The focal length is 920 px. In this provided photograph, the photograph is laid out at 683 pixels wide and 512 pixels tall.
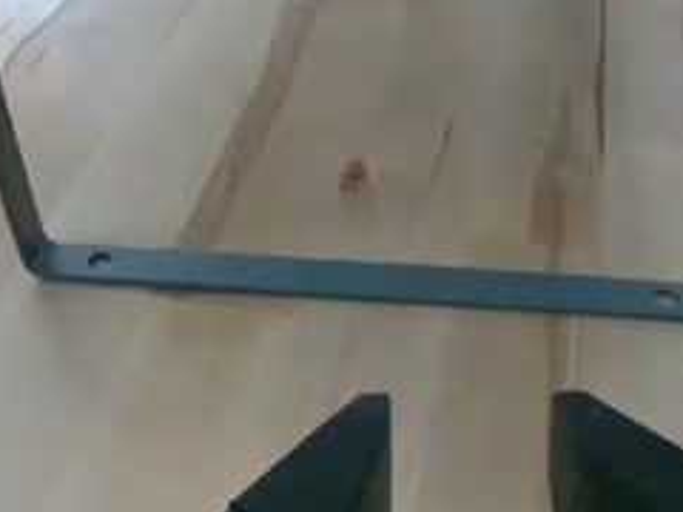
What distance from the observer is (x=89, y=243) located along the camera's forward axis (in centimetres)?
29.4

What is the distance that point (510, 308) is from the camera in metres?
0.271

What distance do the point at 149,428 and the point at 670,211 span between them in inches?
7.10

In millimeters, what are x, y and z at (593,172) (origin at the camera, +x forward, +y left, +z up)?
(318, -88, 29)

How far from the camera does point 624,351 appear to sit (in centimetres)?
25.9

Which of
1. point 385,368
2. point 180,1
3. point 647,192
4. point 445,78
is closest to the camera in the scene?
point 385,368

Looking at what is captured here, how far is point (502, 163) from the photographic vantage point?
0.321 metres

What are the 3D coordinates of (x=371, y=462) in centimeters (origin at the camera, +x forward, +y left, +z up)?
(8.5, -0.3, -1.9)

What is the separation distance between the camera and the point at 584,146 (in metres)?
0.329

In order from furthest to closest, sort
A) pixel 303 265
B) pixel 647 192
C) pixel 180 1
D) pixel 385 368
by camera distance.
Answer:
pixel 180 1 > pixel 647 192 > pixel 303 265 > pixel 385 368

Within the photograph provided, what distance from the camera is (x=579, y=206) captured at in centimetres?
30.4

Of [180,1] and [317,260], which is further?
[180,1]

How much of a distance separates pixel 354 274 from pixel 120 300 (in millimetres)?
70

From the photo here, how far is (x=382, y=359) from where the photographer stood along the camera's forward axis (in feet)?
0.847

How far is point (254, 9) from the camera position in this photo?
0.398 meters

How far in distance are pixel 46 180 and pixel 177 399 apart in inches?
4.25

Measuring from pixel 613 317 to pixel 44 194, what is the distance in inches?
7.40

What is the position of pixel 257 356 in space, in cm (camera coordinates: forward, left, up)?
(26.0, 2.3, -2.8)

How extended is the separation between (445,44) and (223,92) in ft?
0.307

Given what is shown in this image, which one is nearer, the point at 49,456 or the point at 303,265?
the point at 49,456

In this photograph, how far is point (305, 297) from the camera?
0.276 meters

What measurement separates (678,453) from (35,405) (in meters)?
0.200

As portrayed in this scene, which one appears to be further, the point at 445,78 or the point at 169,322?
the point at 445,78
